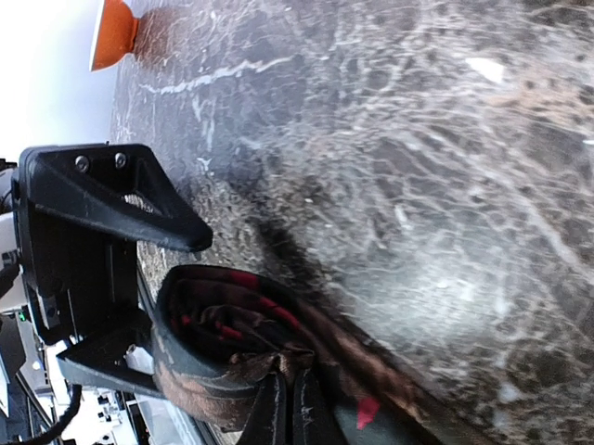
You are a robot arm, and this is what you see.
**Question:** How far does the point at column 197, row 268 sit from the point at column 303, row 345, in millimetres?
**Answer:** approximately 48 mm

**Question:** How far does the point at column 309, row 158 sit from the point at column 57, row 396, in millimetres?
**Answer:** approximately 3399 mm

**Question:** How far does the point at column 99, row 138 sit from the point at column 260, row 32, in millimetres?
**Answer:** approximately 610 mm

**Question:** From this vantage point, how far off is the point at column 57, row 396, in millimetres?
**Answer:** approximately 2125 mm

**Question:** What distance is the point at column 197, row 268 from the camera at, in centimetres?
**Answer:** approximately 11.4 cm

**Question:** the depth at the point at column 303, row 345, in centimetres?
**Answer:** approximately 9.8 cm

